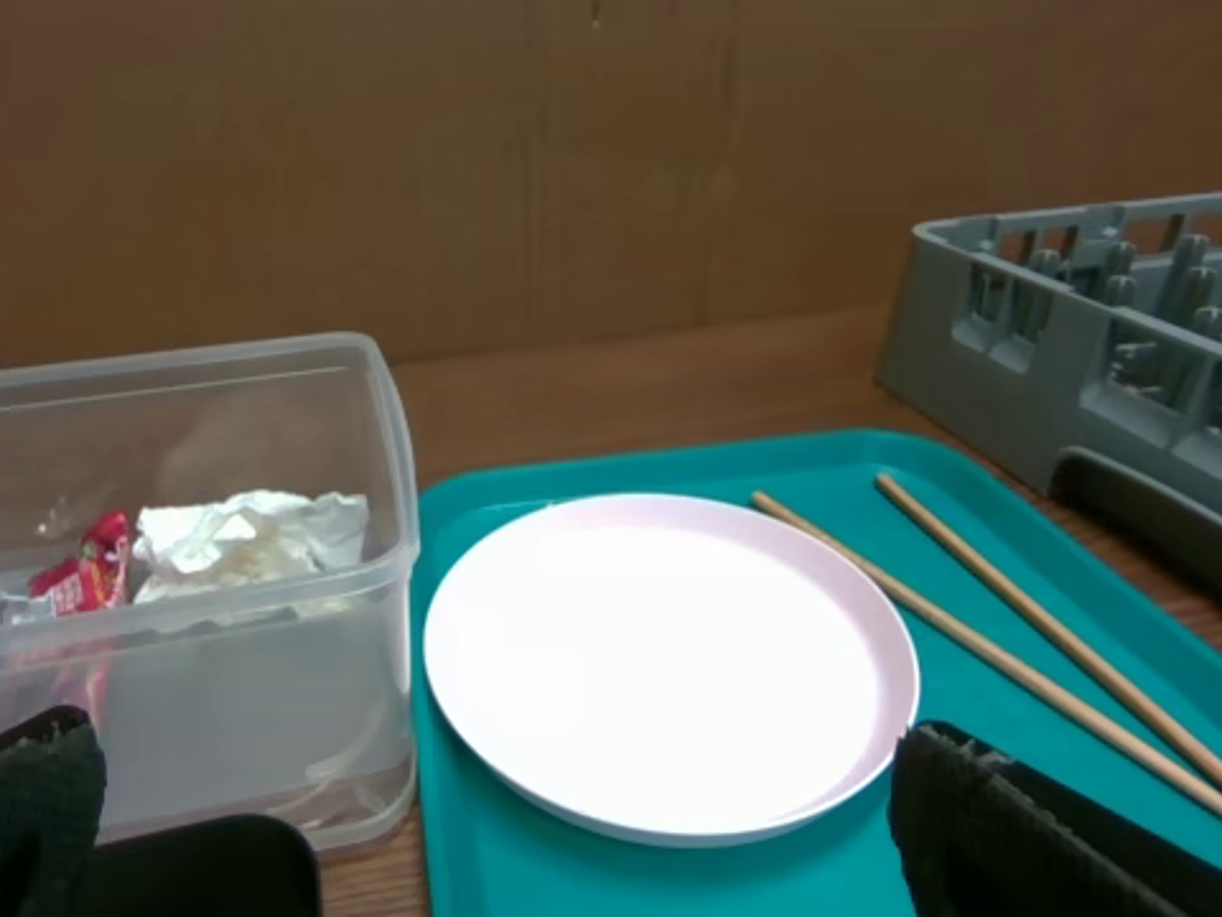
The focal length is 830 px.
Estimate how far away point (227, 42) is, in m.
0.495
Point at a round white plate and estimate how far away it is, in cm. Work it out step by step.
Location: (670, 661)
Edge pixels: (428, 669), (917, 669)
Size in pixels = 917 − 428 = 489 px
Real size ≈ 18.3 cm
Depth = focal length × real size ÷ size in pixels = 830 × 18.3 ÷ 489 = 31.1 cm
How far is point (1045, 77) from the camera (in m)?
0.621
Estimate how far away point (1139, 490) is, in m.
0.391
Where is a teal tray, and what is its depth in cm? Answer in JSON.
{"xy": [518, 864], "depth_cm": 26.5}
